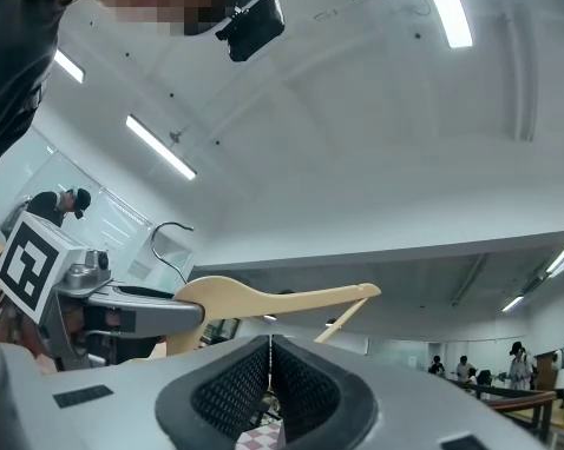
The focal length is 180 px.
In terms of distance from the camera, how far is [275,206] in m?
2.967

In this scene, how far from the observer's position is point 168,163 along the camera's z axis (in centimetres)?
302.7

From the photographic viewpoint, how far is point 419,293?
4.477 m

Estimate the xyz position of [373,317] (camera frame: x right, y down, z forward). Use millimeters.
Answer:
(3198, 3074, 5299)

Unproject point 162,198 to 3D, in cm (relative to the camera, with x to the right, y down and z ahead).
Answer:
(-241.1, -59.9, 319.7)

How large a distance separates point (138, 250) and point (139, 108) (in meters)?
2.576

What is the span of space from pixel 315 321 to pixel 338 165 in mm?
5496

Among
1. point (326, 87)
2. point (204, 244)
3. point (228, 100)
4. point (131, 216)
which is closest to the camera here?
point (326, 87)

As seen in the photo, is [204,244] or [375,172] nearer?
[375,172]

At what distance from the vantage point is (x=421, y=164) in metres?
1.839

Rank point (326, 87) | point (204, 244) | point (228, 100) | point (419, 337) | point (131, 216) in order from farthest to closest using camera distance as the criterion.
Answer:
point (419, 337) → point (204, 244) → point (131, 216) → point (228, 100) → point (326, 87)

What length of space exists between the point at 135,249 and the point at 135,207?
79.0 cm

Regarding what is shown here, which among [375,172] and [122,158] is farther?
[122,158]

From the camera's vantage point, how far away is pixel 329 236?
77.74 inches

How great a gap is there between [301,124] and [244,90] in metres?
0.913

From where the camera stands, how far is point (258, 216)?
3.088 meters

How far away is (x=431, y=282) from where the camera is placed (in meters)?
3.900

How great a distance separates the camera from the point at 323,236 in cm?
202.0

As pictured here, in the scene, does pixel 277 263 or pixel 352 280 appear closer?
pixel 277 263

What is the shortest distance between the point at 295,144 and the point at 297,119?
0.394 m

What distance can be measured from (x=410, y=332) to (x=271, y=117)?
6.753m

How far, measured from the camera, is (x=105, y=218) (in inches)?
89.23

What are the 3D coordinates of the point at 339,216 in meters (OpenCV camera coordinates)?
(0.673, -0.111, 2.081)
